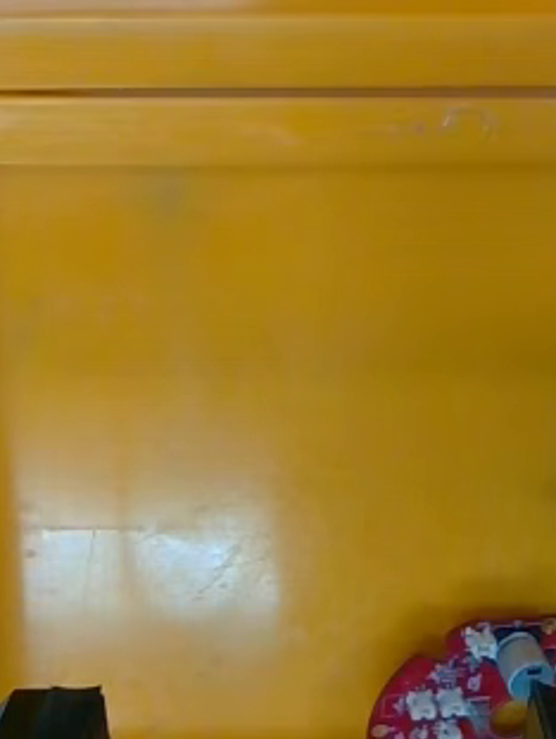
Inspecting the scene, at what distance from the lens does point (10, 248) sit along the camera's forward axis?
10.86 inches

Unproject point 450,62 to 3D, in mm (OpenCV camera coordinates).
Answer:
(36, -64, 188)

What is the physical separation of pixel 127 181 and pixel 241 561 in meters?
0.136

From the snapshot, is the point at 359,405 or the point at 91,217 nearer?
the point at 91,217

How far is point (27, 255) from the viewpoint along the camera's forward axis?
27.7 centimetres

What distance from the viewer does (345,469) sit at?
0.308 meters

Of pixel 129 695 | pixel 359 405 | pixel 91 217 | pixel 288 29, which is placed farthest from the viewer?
pixel 129 695

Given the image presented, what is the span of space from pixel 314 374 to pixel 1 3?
0.456 ft

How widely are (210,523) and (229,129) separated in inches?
6.31

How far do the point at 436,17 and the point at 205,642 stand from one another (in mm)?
237

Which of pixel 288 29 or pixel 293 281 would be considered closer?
pixel 288 29

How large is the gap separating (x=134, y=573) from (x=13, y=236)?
125 millimetres

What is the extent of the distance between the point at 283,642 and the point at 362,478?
7.3cm

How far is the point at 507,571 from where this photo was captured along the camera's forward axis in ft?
1.068

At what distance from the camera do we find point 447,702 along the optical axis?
0.334m

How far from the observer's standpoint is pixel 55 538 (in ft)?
1.060

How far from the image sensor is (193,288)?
0.281 metres

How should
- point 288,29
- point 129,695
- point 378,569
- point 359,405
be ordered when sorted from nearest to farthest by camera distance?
point 288,29 → point 359,405 → point 378,569 → point 129,695

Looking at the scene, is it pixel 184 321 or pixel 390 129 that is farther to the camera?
pixel 184 321

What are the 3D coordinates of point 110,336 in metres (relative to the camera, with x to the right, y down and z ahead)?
(-0.051, -0.011, 0.289)

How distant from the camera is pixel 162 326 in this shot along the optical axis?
0.286m

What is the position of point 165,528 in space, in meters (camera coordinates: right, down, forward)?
(-0.037, 0.052, 0.320)

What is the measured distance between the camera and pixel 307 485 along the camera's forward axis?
311mm
